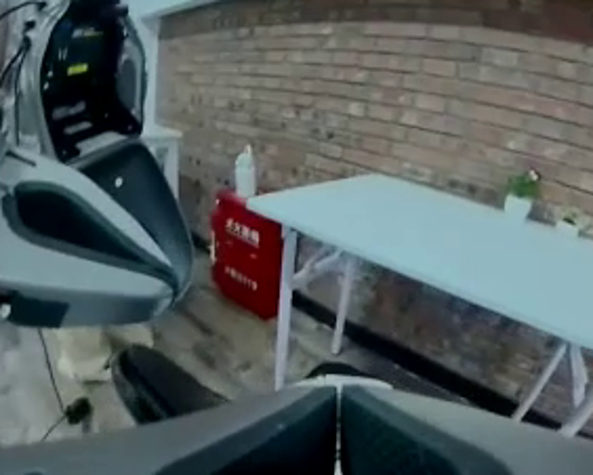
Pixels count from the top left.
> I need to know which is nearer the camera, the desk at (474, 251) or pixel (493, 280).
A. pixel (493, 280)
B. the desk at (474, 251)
A
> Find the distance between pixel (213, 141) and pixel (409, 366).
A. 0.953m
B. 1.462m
B
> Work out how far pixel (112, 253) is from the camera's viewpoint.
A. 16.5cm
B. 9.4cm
A
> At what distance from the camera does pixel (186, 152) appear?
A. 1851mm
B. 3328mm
A
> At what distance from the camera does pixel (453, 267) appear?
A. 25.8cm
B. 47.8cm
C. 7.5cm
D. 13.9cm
B
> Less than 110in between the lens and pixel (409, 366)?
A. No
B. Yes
B
